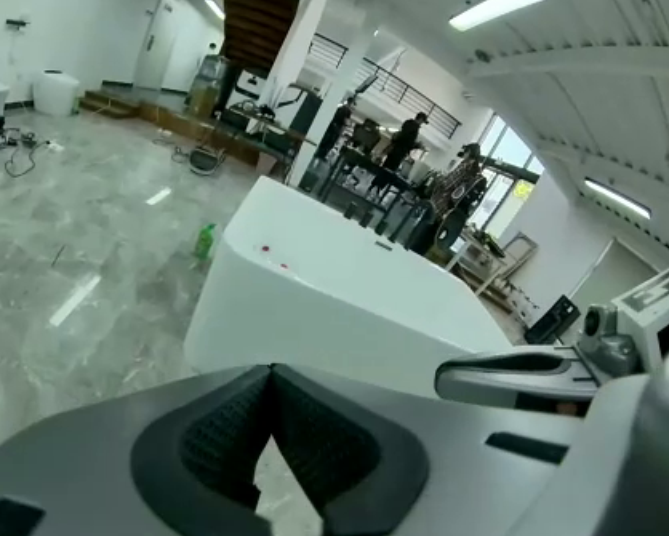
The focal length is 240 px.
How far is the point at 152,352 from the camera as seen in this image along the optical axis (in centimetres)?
72.2

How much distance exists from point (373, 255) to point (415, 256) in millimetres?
276

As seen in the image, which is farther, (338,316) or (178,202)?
(178,202)

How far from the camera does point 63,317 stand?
0.542 meters

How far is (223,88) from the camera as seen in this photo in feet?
10.970

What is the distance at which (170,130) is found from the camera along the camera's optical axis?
2.701 metres

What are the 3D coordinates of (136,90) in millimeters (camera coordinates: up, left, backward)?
(3374, 3516, -2853)

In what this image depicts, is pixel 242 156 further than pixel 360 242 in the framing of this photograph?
Yes

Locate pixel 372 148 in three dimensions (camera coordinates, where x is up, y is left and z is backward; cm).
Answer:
(207.1, -72.3, -404.2)

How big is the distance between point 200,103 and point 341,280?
3923 millimetres

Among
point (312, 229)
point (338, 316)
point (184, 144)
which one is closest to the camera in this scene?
point (338, 316)

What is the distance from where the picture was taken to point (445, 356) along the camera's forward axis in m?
0.857

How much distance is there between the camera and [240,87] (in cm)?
336.1

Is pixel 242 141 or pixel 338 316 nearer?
pixel 338 316

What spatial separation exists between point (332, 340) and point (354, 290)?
2.150 feet

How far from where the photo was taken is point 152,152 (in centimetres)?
192.8

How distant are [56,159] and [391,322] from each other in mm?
2492

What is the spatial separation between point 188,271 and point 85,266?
1.693 feet

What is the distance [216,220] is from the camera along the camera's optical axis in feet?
5.440

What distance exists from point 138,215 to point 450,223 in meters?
2.975

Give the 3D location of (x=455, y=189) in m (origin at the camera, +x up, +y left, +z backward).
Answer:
(0.877, -1.436, -2.742)

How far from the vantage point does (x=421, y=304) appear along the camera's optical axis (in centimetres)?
141.7

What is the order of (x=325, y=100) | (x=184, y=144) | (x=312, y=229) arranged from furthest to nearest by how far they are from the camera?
(x=325, y=100), (x=184, y=144), (x=312, y=229)
